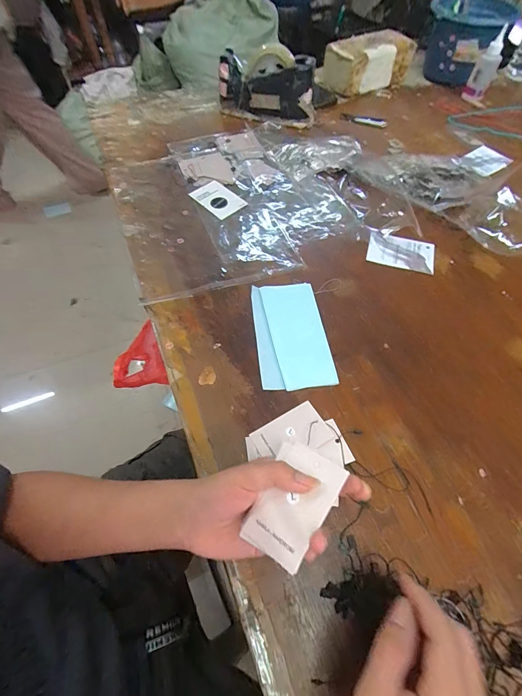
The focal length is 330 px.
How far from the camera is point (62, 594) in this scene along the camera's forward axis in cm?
32.1

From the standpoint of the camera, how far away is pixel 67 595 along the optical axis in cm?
32.7

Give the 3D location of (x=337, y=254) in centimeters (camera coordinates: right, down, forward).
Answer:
(12.2, -14.9, 52.6)

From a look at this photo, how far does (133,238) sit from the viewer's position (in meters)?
0.53

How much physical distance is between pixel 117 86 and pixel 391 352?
1966 millimetres

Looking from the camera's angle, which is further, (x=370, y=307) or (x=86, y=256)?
(x=86, y=256)

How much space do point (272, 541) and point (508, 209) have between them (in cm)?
58.8

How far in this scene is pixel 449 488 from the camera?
0.34 meters

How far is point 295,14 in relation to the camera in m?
1.97

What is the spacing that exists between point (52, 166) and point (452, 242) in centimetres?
195.9

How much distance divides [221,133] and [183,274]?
38.5 cm

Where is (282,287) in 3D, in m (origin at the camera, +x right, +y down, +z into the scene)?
(0.031, -0.087, 0.475)

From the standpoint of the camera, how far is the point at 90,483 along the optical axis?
1.087 feet

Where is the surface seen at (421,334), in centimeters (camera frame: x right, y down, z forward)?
(21.6, -1.9, 44.6)

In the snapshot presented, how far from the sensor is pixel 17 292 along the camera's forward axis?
5.091ft

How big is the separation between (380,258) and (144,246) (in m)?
0.37

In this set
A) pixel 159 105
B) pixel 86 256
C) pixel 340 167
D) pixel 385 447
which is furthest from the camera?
pixel 86 256

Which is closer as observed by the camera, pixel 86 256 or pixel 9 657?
pixel 9 657

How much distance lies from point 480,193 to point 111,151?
2.273 feet

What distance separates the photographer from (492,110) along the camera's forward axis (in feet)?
2.39

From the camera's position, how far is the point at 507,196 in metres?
0.51

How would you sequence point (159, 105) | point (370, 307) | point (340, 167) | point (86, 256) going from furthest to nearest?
1. point (86, 256)
2. point (159, 105)
3. point (340, 167)
4. point (370, 307)

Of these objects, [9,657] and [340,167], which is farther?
[340,167]
